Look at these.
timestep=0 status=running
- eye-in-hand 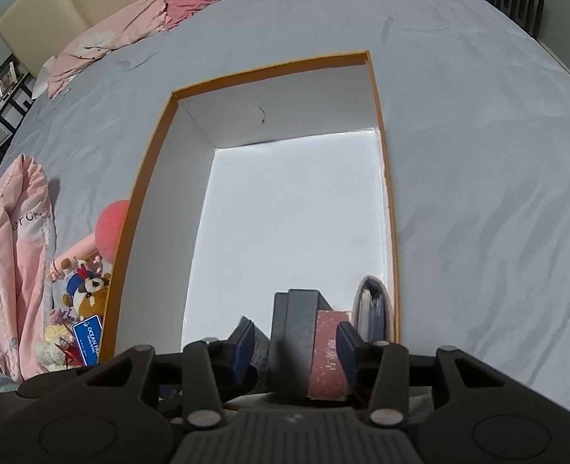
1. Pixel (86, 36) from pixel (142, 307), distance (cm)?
135.8
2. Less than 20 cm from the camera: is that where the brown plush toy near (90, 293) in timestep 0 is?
no
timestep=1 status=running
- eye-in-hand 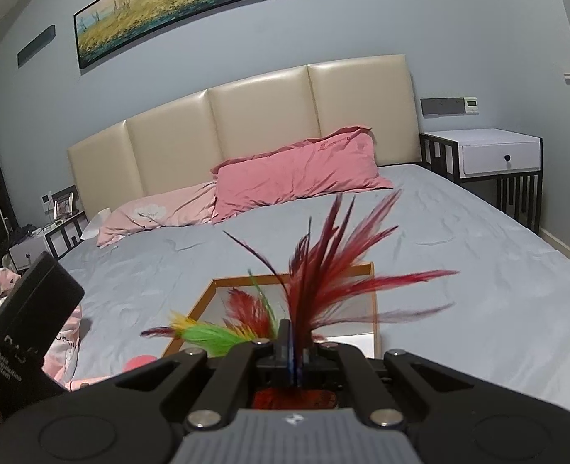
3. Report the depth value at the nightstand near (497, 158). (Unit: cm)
103.1
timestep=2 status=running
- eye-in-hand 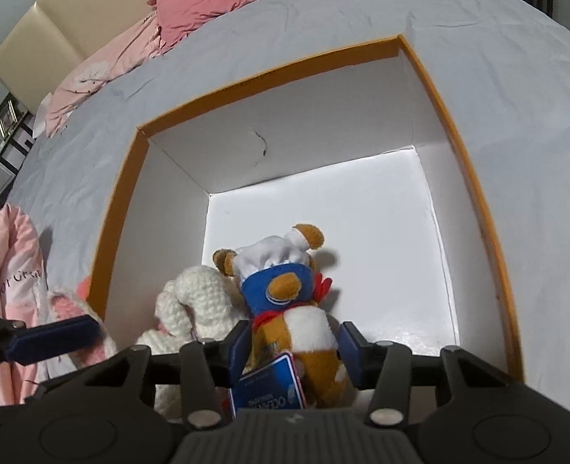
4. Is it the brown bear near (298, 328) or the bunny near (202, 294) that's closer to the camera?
brown bear
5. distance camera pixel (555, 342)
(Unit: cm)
14.6
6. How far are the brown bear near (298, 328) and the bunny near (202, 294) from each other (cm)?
7.1
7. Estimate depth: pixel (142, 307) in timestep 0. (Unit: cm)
25.7
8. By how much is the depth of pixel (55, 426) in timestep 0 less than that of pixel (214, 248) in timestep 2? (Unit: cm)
25.2
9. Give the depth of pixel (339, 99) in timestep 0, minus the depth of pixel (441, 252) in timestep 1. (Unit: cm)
-27.5
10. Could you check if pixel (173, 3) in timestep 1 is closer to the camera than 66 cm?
no
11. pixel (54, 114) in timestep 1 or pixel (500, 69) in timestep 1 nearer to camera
pixel (500, 69) in timestep 1
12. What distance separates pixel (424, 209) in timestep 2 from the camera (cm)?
23.0
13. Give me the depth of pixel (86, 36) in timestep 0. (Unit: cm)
93.8
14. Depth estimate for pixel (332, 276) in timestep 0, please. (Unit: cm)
29.5
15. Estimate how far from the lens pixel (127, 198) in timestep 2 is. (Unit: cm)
21.5
